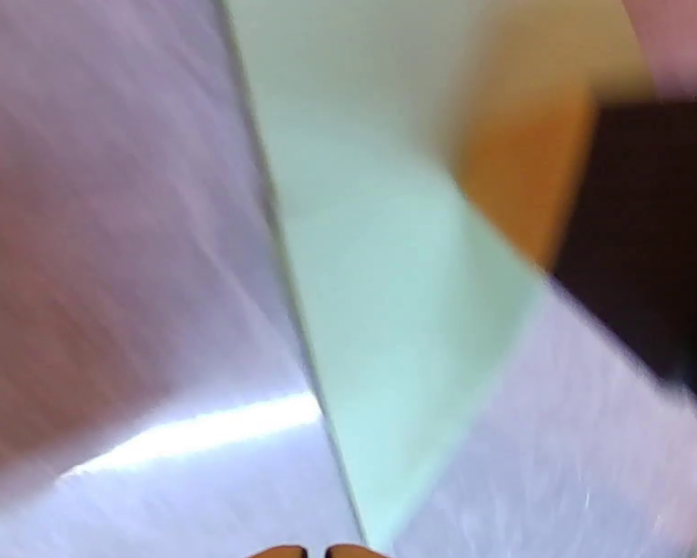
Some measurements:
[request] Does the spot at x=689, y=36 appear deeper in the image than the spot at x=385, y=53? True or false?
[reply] True
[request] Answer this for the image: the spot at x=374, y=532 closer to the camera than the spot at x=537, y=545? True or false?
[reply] True
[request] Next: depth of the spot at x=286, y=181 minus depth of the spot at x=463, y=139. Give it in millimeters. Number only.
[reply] -22
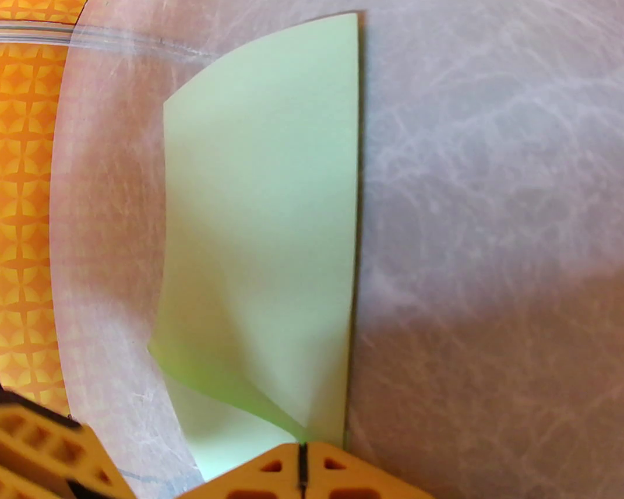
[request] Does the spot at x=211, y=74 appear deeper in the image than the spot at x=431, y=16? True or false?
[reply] True
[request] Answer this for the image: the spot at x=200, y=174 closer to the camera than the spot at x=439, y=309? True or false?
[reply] False
